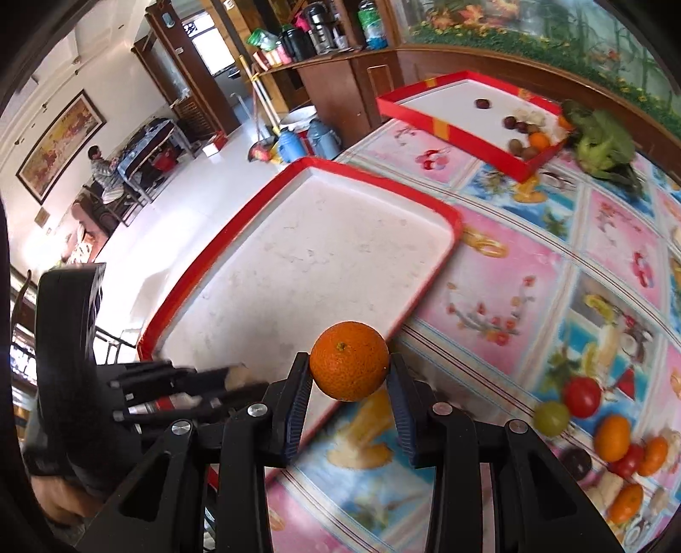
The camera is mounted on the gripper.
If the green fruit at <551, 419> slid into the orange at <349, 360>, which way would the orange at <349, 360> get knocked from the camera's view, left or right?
left
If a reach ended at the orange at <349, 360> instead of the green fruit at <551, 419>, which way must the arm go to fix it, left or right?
right
